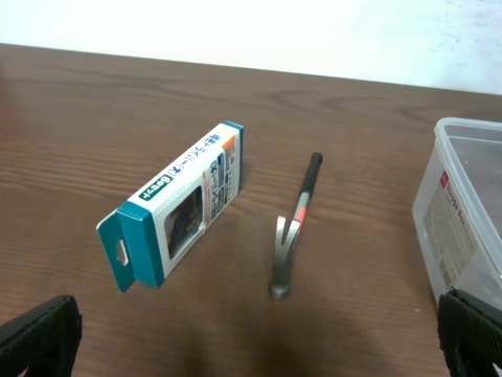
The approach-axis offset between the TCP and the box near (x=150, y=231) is 11.8 centimetres.
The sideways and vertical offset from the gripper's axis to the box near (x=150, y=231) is 7.9 centimetres to the left and 5.2 centimetres down.
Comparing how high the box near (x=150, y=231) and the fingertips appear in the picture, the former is higher.
